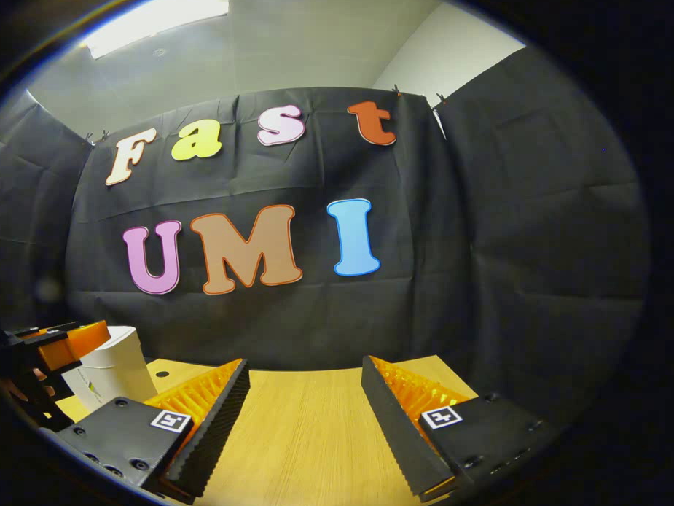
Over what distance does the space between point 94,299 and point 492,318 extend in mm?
1692

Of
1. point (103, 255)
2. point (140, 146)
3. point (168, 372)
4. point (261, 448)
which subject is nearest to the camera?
point (261, 448)

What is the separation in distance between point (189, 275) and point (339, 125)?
90.0 centimetres

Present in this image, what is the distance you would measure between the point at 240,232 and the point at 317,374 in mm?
604

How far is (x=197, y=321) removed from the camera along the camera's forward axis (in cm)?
73.4

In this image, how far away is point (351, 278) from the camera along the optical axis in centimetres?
79.8

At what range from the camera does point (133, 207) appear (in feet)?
2.467

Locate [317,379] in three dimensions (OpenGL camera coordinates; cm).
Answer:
(-4.7, -43.4, -63.9)

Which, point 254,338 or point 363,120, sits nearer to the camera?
point 254,338

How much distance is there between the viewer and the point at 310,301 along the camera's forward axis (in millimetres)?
783

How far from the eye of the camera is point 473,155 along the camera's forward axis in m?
0.784

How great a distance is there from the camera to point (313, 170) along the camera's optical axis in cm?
83.4

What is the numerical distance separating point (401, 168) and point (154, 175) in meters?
1.035

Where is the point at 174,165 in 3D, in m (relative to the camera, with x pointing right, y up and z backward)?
(-0.672, 0.460, -0.801)

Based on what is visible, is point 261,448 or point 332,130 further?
point 332,130

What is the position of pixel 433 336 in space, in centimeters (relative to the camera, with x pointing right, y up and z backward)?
(37.1, -33.3, -79.0)

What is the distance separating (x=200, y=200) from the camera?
2.588 ft

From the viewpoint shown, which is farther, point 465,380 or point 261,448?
point 465,380

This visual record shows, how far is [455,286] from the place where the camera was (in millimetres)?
800

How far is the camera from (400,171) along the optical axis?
33.59 inches

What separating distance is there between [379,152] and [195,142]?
2.572 ft

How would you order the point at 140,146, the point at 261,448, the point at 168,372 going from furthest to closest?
1. the point at 140,146
2. the point at 168,372
3. the point at 261,448

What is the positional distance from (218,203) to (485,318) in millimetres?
1102
